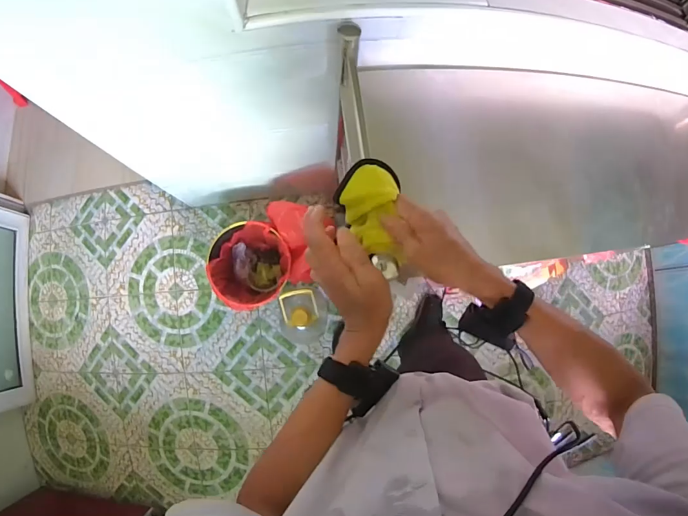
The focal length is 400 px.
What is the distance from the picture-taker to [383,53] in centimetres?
56.1

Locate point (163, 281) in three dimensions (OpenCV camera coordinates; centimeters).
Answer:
(-67.1, 8.9, 136.8)

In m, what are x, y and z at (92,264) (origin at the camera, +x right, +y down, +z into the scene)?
(-1.003, 0.031, 1.353)

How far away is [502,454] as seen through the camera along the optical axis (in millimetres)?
264

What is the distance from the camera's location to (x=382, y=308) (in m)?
0.42

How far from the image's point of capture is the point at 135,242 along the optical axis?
136.5cm

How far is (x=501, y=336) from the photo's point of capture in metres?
0.42

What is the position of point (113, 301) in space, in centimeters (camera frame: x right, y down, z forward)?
(-88.9, 17.2, 134.5)

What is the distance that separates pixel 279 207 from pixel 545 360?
2.838 ft

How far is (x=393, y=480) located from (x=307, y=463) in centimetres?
12.1

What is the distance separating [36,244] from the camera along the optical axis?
1.36 metres

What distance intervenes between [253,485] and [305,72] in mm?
587

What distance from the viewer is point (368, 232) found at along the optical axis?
1.537ft

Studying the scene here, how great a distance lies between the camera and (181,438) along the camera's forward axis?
130.1cm

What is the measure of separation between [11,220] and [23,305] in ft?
1.24

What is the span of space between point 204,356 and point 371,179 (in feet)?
3.73

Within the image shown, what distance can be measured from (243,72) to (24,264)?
146.7 cm

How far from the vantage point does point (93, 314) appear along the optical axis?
1331 millimetres
